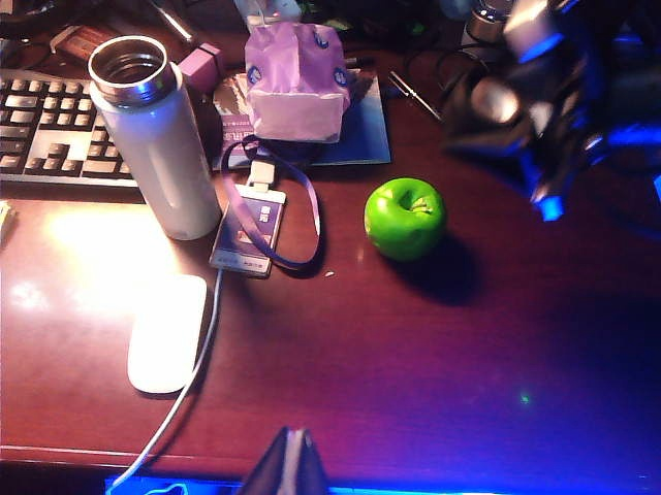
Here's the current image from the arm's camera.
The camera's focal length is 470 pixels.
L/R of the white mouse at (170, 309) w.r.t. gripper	left
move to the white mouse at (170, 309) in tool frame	15.1 cm left; 18.4 cm down; 29.0 cm forward
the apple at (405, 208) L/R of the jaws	right
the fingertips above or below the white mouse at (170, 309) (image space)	below
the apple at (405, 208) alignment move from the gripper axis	6.9 cm right; 10.4 cm down
